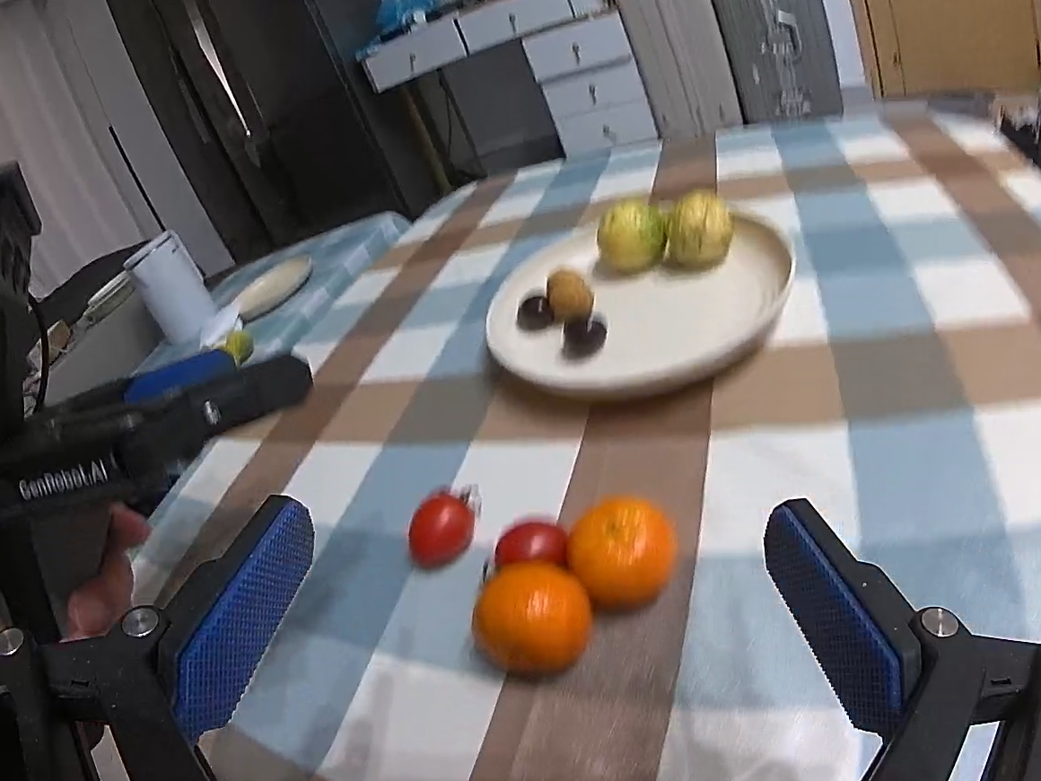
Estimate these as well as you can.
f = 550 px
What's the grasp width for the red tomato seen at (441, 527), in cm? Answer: 3.1
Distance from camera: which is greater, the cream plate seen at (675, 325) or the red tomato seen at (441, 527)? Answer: cream plate
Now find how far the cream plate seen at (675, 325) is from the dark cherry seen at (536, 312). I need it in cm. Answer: 9.4
